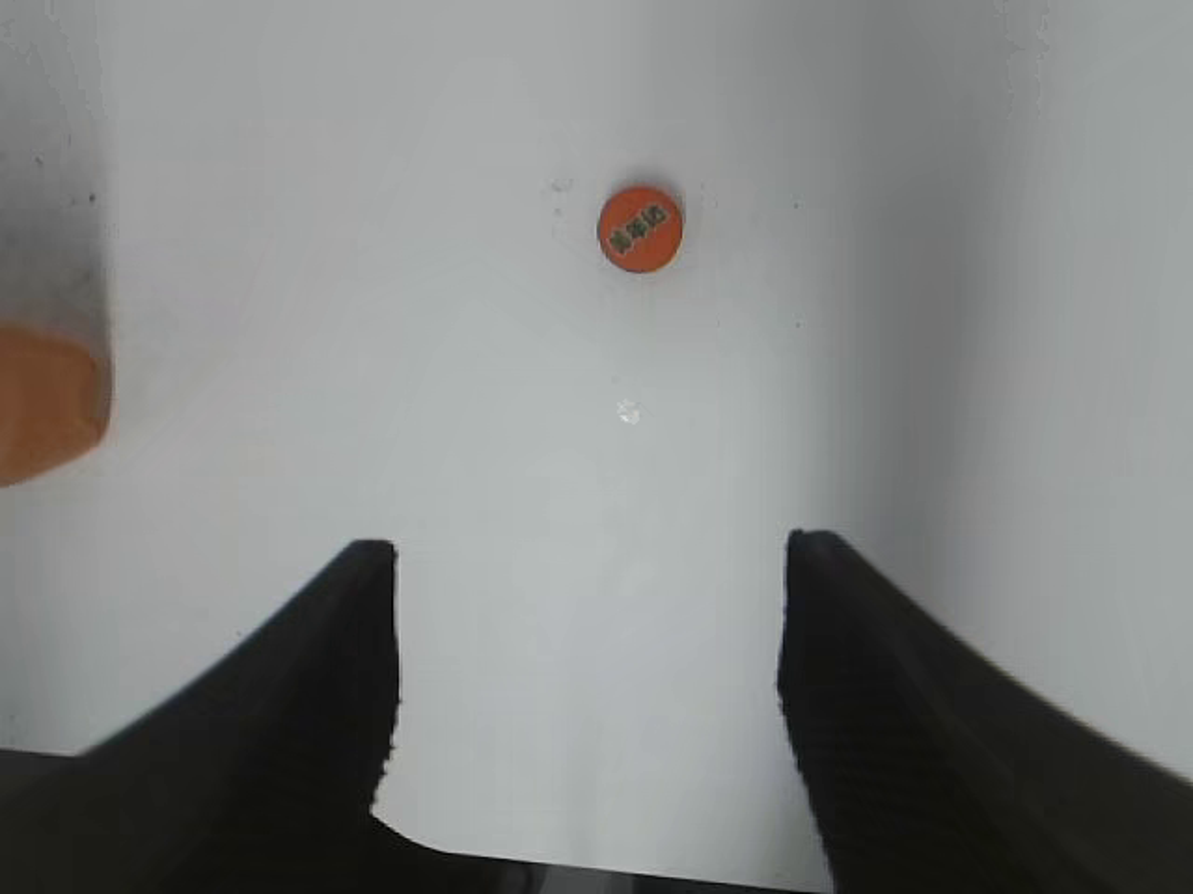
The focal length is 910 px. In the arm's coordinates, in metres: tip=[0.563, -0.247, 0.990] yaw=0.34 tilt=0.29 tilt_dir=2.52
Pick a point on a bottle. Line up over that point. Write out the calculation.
Bottle: at (47, 399)
Going straight down, the gripper lands at: (679, 377)
Gap right in the picture ≈ -0.225 m
Gap up in the picture ≈ -0.009 m
Picture right, in the arm's axes = (cos(yaw), sin(yaw)) = (cos(0.34), sin(0.34)) = (0.943, 0.333)
Picture up, in the arm's axes = (-sin(yaw), cos(yaw)) = (-0.333, 0.943)
Move = gap right × picture right + gap up × picture up = -0.225 × (0.943, 0.333) + (-0.009) × (-0.333, 0.943) = (-0.209, -0.083) m
New position = tip + move = (0.563, -0.247) + (-0.209, -0.083) = (0.354, -0.330) m
Distance to move = √((-0.209)² + (-0.083)²) = 0.225 m
Lined up to begin with (within 0.02 m)? 0.225 ≥ 0.02, so no
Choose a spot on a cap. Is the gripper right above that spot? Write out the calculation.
Cap: at (638, 228)
Going straight down, the gripper lands at: (679, 377)
Gap right in the picture ≈ -0.014 m
Gap up in the picture ≈ 0.051 m
Picture right, in the arm's axes = (cos(yaw), sin(yaw)) = (cos(0.34), sin(0.34)) = (0.943, 0.333)
Picture up, in the arm's axes = (-sin(yaw), cos(yaw)) = (-0.333, 0.943)
Move = gap right × picture right + gap up × picture up = -0.014 × (0.943, 0.333) + 0.051 × (-0.333, 0.943) = (-0.030, 0.043) m
New position = tip + move = (0.563, -0.247) + (-0.030, 0.043) = (0.533, -0.204) m
Distance to move = √((-0.030)² + 0.043²) = 0.052 m
Lined up (within 0.02 m)? 0.052 ≥ 0.02, so no
